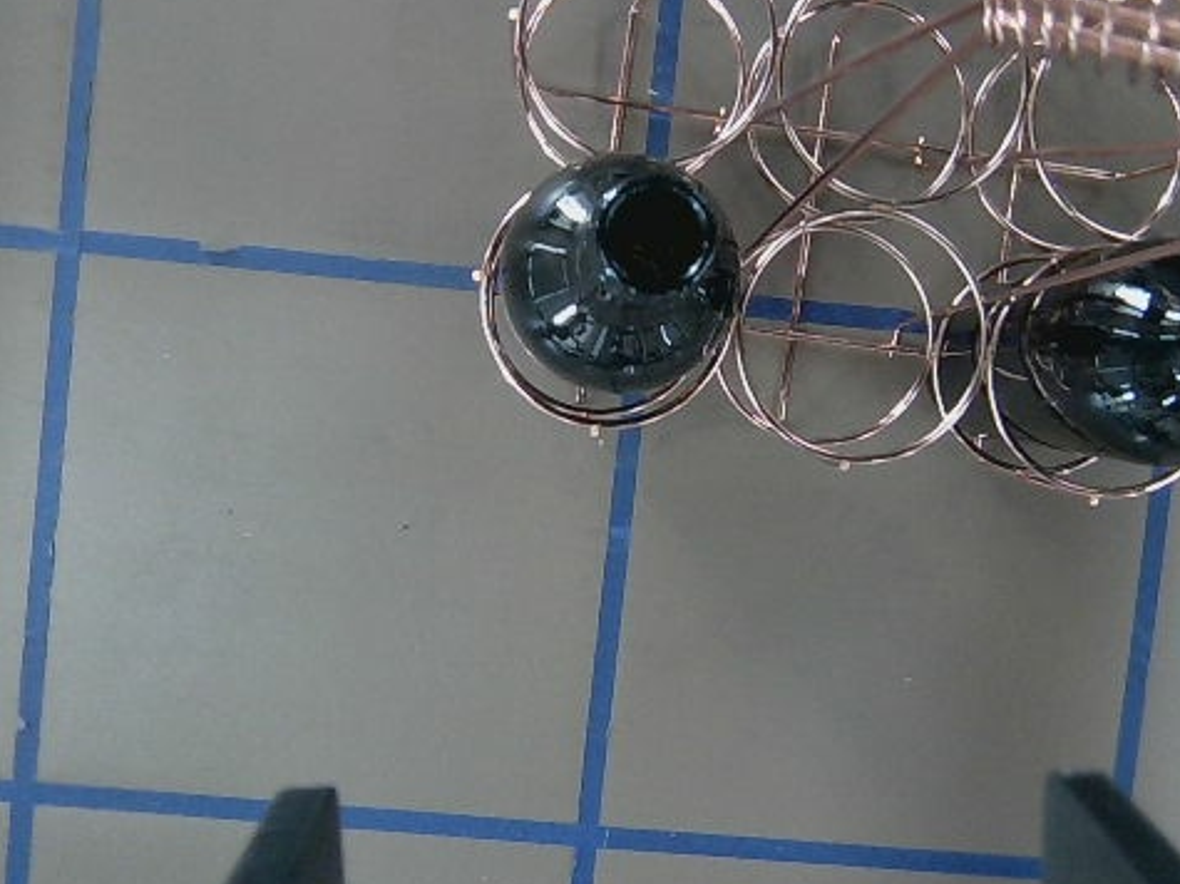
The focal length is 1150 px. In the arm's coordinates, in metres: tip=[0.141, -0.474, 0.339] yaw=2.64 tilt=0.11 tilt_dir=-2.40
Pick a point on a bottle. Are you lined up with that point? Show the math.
Bottle: pixel (619, 254)
Where the gripper would land: (602, 524)
Gap right in the picture ~ -0.004 m
Gap up in the picture ~ 0.087 m
Picture right, in the arm's axes = (cos(yaw), sin(yaw)) = (cos(2.64), sin(2.64)) = (-0.877, 0.481)
Picture up, in the arm's axes = (-sin(yaw), cos(yaw)) = (-0.481, -0.877)
Move = gap right * picture right + gap up * picture up = -0.004 * (-0.877, 0.481) + 0.087 * (-0.481, -0.877) = (-0.038, -0.078) m
New position = tip + move = (0.141, -0.474) + (-0.038, -0.078) = (0.103, -0.552) m
Distance to move = sqrt((-0.038)**2 + (-0.078)**2) = 0.087 m
Lined up (within 0.02 m)? 0.087 >= 0.02, so no
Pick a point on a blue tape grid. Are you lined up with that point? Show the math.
Blue tape grid: pixel (619, 838)
Where the gripper would land: (602, 524)
Gap right in the picture ~ 0.004 m
Gap up in the picture ~ -0.139 m
Picture right, in the arm's axes = (cos(yaw), sin(yaw)) = (cos(2.64), sin(2.64)) = (-0.877, 0.481)
Picture up, in the arm's axes = (-sin(yaw), cos(yaw)) = (-0.481, -0.877)
Move = gap right * picture right + gap up * picture up = 0.004 * (-0.877, 0.481) + (-0.139) * (-0.481, -0.877) = (0.063, 0.124) m
New position = tip + move = (0.141, -0.474) + (0.063, 0.124) = (0.204, -0.350) m
Distance to move = sqrt(0.063**2 + 0.124**2) = 0.139 m
Lined up (within 0.02 m)? 0.139 >= 0.02, so no
